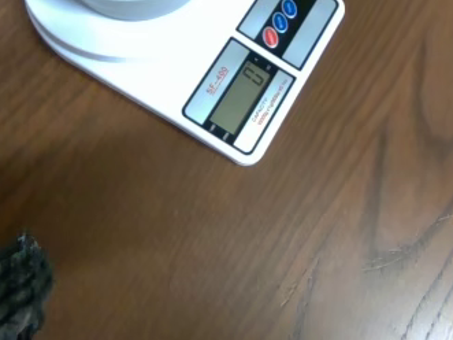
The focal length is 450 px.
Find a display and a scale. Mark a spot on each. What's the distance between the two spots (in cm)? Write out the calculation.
Display: at (247, 88), depth ≈ 31.3 cm
Scale: at (212, 62), depth ≈ 31.2 cm
Gap across the image ≈ 3.0 cm
Depth gap = 31.3 − 31.2 = 0.1 cm
Straight-line distance = √(gap across the image² + depth gap²) = √(3.0² + 0.1²) = 3.0 cm
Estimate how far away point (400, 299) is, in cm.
29.8
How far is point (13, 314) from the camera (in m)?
0.087
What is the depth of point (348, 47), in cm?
35.3
